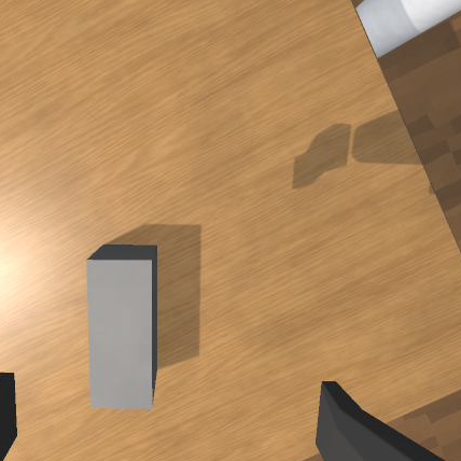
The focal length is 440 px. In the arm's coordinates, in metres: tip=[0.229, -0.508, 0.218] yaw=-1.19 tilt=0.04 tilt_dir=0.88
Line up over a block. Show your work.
Block: pixel (123, 325)
Where the gripper would land: (177, 258)
Error right in the image: about -0.038 m
Error up in the image: about -0.039 m
Image right, in the arm's axes = (cos(yaw), sin(yaw)) = (cos(-1.19), sin(-1.19)) = (0.372, -0.928)
Image up, in the arm's axes = (-sin(yaw), cos(yaw)) = (0.928, 0.372)
Move = error right * image right + error up * image up = -0.038 * (0.372, -0.928) + (-0.039) * (0.928, 0.372) = (-0.050, 0.021) m
Target = tip + move = (0.229, -0.508) + (-0.050, 0.021) = (0.179, -0.487) m
Distance to move = sqrt((-0.050)^2 + 0.021^2) = 0.054 m
Already lined up (within 0.02 m)? 0.054 >= 0.02, so no
